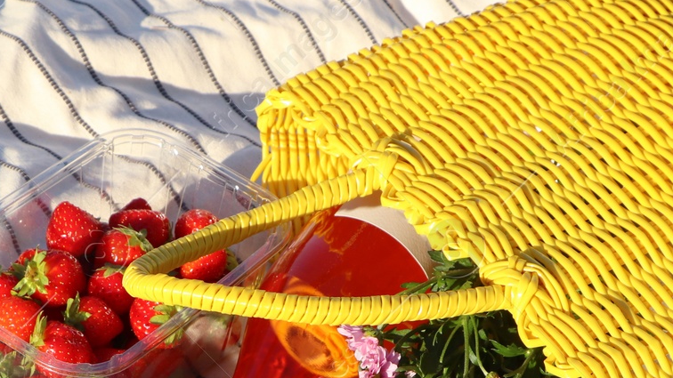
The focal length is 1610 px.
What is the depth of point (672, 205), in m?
0.805
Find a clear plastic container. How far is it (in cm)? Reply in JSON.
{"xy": [104, 196], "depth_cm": 101.5}
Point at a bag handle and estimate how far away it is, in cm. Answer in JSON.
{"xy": [306, 305], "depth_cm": 78.7}
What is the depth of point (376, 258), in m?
0.891
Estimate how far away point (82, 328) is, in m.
0.895
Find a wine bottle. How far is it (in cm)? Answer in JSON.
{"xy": [289, 357], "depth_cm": 90.2}
